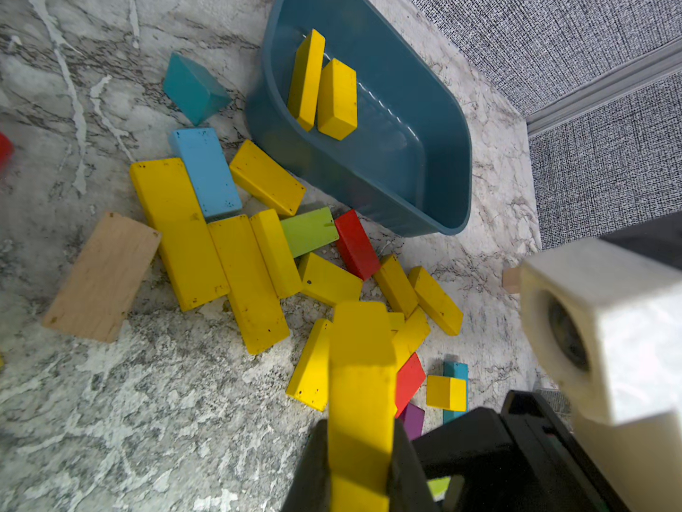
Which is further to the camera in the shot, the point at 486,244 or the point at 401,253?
the point at 486,244

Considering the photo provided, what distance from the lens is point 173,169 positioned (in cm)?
20.3

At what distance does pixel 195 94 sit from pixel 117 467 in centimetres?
20.9

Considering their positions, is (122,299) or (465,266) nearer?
(122,299)

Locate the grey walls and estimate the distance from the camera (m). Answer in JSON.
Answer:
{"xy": [625, 39], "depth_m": 0.543}

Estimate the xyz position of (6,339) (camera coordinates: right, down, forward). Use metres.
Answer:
(-0.161, 0.037, 0.158)

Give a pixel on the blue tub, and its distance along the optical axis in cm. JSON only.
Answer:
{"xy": [409, 127], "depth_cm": 38.4}

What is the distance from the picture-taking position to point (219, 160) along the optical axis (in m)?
0.222

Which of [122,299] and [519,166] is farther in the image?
[519,166]

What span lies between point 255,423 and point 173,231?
5.22 inches

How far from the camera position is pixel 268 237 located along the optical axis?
221 mm

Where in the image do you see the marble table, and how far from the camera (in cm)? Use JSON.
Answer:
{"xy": [35, 456], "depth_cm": 15.8}

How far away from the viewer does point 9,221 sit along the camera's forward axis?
16.6cm

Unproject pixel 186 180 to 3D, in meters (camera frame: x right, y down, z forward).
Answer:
(-0.099, -0.045, 0.207)

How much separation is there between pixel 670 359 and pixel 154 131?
26.1cm

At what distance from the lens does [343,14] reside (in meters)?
0.289

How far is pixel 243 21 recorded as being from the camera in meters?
0.269

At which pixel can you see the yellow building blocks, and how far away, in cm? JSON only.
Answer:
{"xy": [183, 230], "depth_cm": 20.0}

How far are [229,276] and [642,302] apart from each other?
0.666ft

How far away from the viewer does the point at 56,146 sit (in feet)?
0.596

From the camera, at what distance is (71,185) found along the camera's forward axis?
0.183m
